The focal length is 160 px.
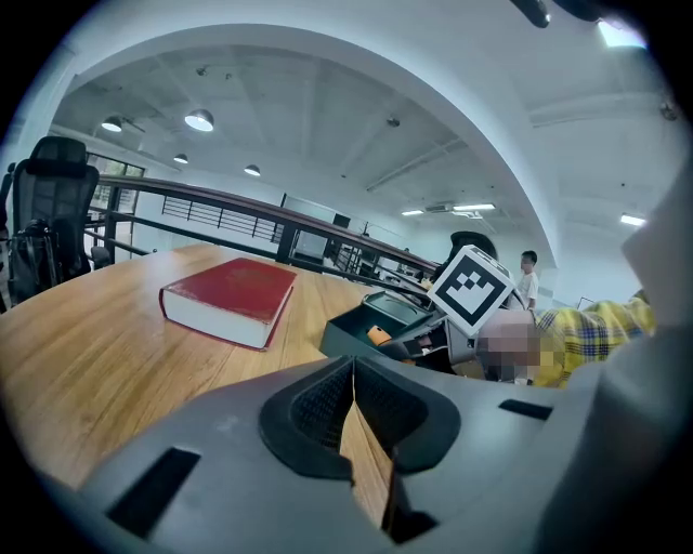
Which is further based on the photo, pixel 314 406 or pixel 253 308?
pixel 253 308

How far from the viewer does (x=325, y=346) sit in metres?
0.236

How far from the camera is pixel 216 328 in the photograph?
0.179 m

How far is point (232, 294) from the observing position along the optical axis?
21.4 centimetres

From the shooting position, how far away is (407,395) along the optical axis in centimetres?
6.0

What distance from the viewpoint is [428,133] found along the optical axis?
7.459 ft

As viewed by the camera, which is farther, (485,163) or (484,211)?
(484,211)

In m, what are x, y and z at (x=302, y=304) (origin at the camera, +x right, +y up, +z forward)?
(-0.111, -0.067, 0.382)

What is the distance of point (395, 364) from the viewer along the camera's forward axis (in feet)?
0.310

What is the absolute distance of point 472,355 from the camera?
5.66 inches

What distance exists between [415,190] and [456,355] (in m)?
5.452

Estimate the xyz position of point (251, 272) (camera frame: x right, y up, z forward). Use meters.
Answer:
(-0.213, 0.010, 0.328)

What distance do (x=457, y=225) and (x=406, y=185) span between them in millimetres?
2124

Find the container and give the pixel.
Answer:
[363,329]

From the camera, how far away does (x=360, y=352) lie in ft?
0.682

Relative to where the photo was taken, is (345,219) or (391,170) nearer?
(391,170)

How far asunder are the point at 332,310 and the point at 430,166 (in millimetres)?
4291

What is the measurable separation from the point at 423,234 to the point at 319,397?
637.1 centimetres
